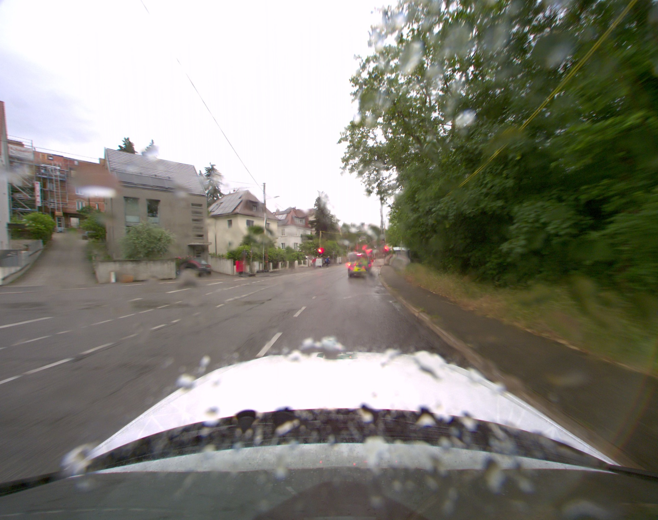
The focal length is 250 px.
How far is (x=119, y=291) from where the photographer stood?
39.4ft

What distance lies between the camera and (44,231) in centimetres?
2813

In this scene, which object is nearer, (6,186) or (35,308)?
(35,308)

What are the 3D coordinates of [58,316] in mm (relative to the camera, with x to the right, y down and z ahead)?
(-7794, 1627, 6984)

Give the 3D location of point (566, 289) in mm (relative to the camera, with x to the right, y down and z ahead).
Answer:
(4795, 637, 5074)

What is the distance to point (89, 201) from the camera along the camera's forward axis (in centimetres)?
4751

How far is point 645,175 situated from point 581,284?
2.19 metres

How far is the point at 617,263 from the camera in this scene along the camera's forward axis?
417 centimetres

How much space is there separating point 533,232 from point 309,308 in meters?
5.85

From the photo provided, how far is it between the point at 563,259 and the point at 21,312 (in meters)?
15.4

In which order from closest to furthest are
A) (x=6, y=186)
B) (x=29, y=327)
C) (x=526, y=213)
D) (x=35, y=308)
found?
(x=526, y=213) → (x=29, y=327) → (x=35, y=308) → (x=6, y=186)

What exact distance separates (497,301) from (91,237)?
43.4 metres

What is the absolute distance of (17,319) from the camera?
21.7 ft

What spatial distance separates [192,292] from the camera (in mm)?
11470

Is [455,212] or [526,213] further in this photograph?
[455,212]

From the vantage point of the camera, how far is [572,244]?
5436 mm

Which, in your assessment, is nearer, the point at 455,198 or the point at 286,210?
the point at 455,198

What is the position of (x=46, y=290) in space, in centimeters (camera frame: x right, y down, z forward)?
(-1396, 154, 1198)

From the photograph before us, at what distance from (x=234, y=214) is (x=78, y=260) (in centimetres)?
1691

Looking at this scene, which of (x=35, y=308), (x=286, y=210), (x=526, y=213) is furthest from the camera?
(x=286, y=210)

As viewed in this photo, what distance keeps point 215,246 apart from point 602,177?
134 ft

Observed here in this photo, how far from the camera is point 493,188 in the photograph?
21.9ft

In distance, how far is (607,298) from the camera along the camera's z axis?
13.9ft
